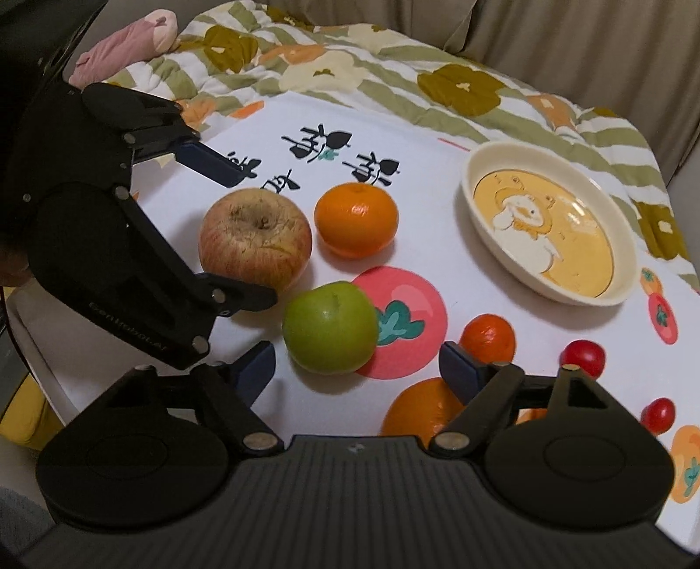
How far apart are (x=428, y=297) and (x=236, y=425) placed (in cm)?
17.9

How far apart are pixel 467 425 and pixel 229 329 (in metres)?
0.173

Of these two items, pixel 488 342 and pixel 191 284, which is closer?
pixel 191 284

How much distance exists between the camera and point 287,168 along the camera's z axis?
0.293m

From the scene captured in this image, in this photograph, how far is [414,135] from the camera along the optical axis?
0.345m

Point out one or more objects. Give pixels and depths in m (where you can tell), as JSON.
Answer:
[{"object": "green apple", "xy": [330, 326], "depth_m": 0.158}, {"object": "reddish apple", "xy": [255, 239], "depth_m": 0.168}, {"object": "cream bowl", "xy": [475, 184]}, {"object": "orange", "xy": [357, 219], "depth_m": 0.210}]

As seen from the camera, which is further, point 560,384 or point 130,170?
point 130,170

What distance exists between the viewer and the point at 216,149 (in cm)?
30.6

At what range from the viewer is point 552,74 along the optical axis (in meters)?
0.921

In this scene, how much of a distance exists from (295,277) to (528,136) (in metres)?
0.740

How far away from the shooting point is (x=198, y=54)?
29.79 inches

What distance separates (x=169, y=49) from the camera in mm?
743

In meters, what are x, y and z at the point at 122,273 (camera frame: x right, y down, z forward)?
(-0.082, 0.001, 0.094)

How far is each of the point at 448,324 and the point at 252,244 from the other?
13.6cm

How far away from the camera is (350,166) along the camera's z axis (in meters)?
0.299

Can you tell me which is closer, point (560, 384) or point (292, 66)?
point (560, 384)

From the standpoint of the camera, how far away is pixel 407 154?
1.048 feet

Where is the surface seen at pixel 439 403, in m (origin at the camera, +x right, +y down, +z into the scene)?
(0.039, 0.061, 0.138)
